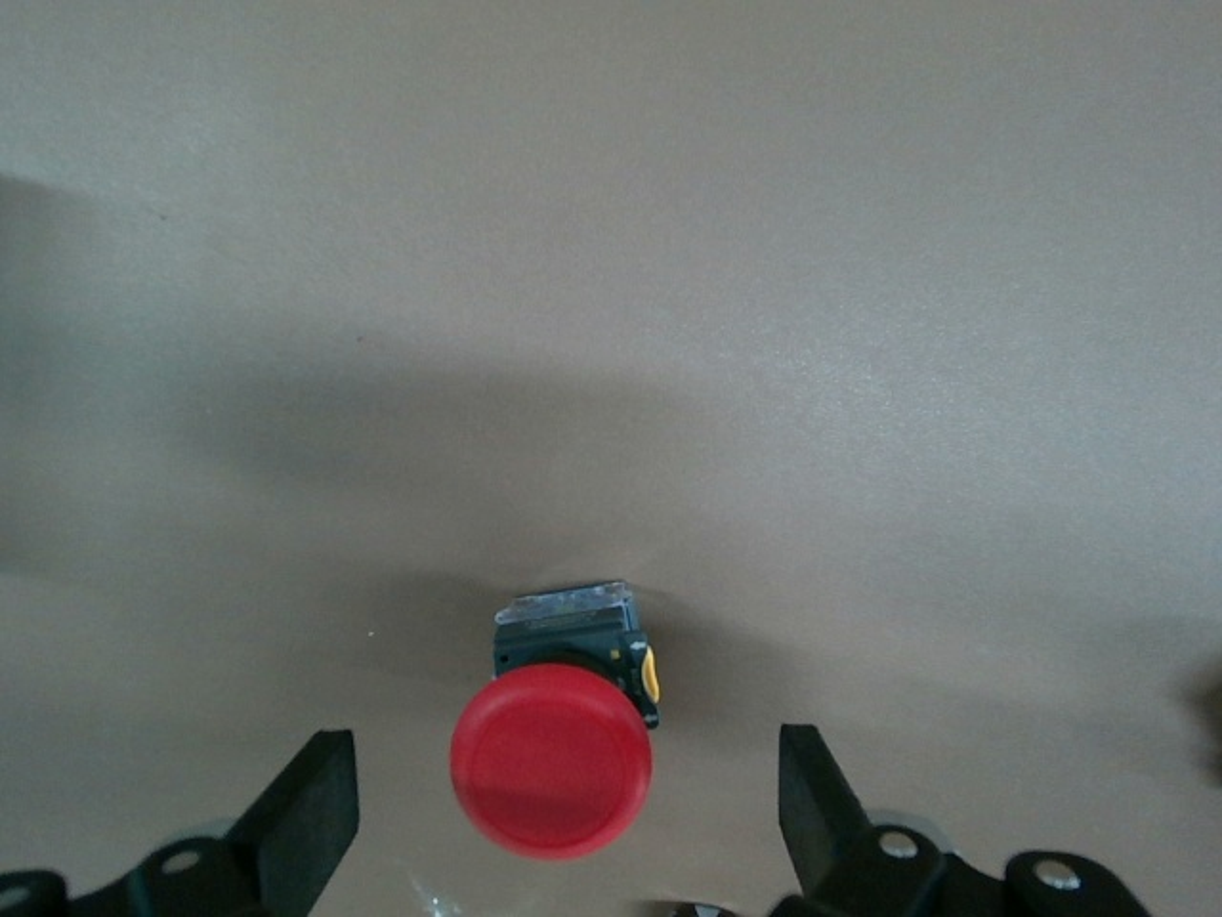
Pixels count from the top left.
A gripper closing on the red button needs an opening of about thirty-eight millimetres.
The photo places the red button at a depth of one hundred thirty-nine millimetres.
